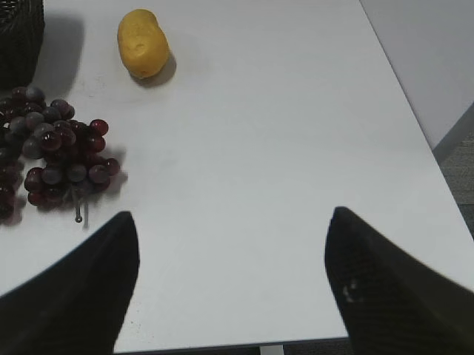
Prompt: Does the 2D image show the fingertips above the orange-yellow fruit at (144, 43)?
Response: No.

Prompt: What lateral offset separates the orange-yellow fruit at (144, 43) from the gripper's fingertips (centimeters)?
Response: About 9.8 centimeters to the left, I think.

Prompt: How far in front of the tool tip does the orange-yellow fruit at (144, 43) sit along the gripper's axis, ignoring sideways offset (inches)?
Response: Approximately 13.6 inches.

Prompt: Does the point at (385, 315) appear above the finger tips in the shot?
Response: No.

